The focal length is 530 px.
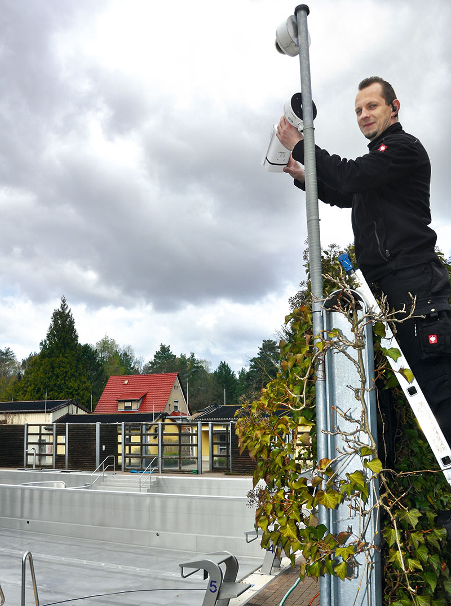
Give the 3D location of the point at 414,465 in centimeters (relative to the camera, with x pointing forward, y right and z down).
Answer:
(237, 85, 72)

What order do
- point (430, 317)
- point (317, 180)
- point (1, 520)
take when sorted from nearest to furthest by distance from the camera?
point (430, 317), point (317, 180), point (1, 520)

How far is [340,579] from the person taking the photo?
222 centimetres

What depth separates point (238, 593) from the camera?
6398 mm

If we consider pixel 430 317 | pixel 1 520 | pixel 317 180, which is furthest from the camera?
pixel 1 520

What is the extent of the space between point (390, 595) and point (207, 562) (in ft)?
15.3

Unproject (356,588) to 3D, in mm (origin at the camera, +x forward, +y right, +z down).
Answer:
(2258, 558, 1212)

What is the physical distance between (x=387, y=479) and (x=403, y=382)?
1.51 ft

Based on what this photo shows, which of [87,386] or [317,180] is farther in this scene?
[87,386]

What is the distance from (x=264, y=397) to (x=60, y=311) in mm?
61603

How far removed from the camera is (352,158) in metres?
2.55

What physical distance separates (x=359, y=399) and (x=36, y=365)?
58344 millimetres

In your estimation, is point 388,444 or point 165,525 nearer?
point 388,444

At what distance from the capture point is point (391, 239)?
234 centimetres

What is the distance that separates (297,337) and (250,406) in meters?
0.49

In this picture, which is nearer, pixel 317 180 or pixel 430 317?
pixel 430 317

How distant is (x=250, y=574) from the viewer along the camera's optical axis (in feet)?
28.5

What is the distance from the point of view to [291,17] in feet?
8.61

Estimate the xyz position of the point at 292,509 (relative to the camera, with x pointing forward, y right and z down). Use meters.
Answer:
(2.29, 0.29, 0.89)

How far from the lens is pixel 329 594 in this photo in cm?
227

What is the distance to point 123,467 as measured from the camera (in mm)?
24422

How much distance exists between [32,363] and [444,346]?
59181 mm

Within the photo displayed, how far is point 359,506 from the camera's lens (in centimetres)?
218
